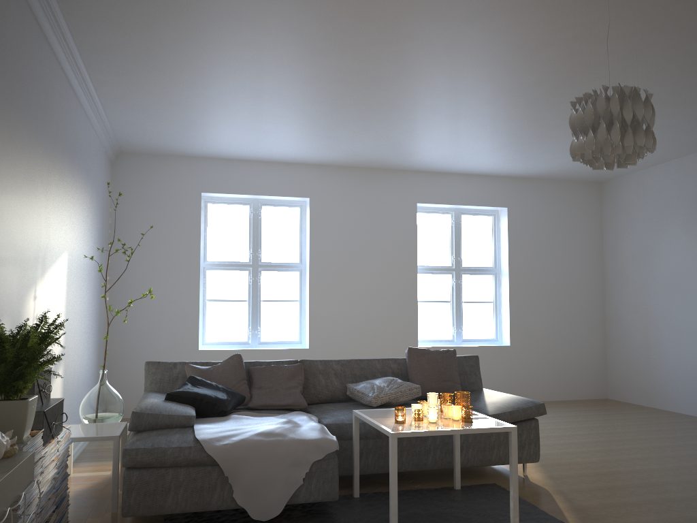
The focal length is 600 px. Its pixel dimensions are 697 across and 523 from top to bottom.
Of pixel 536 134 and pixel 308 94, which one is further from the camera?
pixel 536 134

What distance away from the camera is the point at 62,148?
404cm

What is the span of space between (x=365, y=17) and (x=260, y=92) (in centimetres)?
143

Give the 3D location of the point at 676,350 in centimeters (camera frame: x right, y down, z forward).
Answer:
(361, 87, 663)

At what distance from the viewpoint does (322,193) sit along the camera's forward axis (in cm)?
695

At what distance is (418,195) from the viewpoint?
725cm

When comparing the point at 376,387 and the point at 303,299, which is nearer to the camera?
the point at 376,387

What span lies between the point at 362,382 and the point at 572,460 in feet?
5.47

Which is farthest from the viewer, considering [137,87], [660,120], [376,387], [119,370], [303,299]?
[303,299]

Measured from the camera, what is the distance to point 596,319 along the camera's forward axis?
775 cm

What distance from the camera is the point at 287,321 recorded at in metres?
7.00

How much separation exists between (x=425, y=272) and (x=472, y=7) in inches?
171

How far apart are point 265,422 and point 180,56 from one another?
2.45m

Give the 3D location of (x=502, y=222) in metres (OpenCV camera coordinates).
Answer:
(1.95, -0.62, 7.64)

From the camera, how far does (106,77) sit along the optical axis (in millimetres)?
4378

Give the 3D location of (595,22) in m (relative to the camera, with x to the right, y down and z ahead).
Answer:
(1.46, -1.46, 3.56)

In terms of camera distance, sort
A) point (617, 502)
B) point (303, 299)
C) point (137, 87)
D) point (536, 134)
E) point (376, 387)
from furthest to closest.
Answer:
point (303, 299)
point (536, 134)
point (137, 87)
point (376, 387)
point (617, 502)

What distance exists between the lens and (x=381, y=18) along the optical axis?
3.51m

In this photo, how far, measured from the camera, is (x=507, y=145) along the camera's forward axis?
6143mm

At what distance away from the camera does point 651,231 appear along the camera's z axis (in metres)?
7.04

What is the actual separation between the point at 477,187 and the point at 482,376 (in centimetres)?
231

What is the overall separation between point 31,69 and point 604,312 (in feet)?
22.8

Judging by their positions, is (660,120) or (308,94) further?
(660,120)
